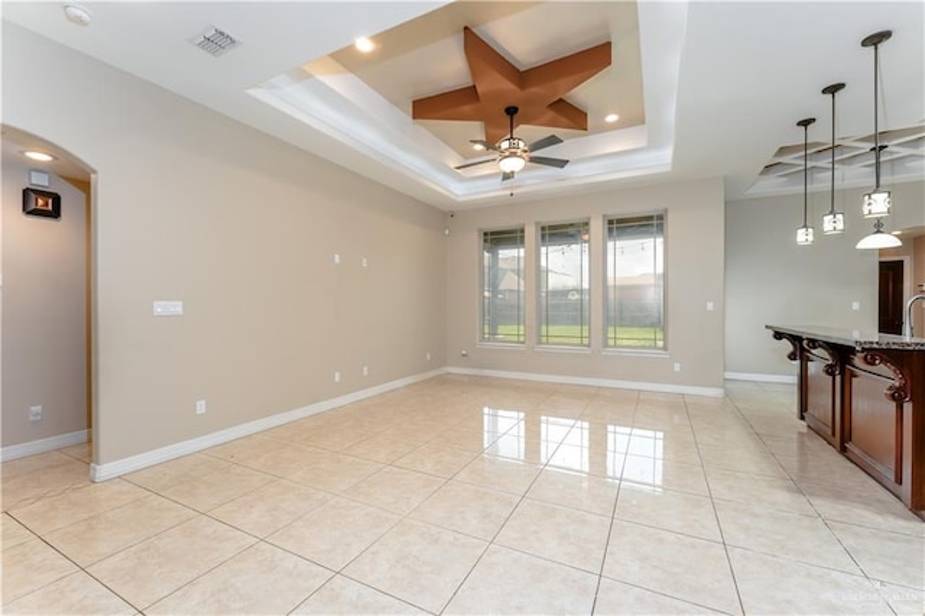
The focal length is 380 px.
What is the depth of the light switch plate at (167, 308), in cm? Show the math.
Edges: (152, 308), (183, 308)
Physical span ≈ 27.4 cm
Apparent span = 183 - 152 = 31 px
Depth = focal length * physical span / apparent span = 380 * 27.4 / 31 = 335.9 cm
